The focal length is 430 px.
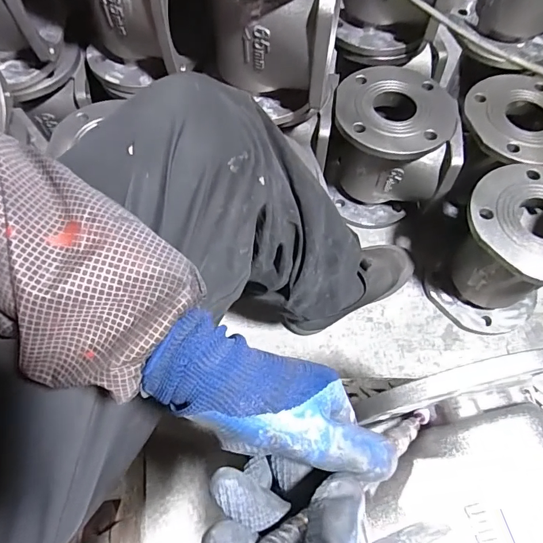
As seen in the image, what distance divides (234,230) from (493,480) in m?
0.241

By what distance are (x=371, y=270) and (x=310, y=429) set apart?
44.9 cm

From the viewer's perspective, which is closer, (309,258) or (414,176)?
(309,258)

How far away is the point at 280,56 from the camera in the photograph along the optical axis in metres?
0.539

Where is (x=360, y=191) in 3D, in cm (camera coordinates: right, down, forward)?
(15.4, -13.7, 73.6)

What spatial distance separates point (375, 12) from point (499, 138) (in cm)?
26.8

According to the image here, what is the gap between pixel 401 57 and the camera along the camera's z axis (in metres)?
0.683

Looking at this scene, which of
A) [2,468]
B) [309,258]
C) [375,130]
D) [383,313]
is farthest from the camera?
[383,313]

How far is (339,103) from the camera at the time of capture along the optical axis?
64.4 cm

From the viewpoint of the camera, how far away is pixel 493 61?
67.4 cm

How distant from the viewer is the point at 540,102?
62.9 cm

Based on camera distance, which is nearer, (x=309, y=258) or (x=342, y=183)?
(x=309, y=258)

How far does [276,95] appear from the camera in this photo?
1.985 feet

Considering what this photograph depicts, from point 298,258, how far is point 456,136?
337 millimetres

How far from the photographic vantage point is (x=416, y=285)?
716 mm

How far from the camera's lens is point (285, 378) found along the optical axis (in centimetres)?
23.8

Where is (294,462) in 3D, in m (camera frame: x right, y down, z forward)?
(0.014, 0.115, 0.258)

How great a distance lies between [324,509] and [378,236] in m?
0.607

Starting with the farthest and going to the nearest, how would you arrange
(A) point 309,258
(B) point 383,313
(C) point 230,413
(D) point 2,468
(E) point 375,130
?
(B) point 383,313 > (E) point 375,130 > (A) point 309,258 > (D) point 2,468 > (C) point 230,413

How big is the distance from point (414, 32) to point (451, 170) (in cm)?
22.6

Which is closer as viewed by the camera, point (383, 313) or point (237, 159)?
point (237, 159)

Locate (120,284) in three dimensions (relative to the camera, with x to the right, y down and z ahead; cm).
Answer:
(-7.9, 0.7, 22.4)

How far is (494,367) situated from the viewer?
0.891 feet
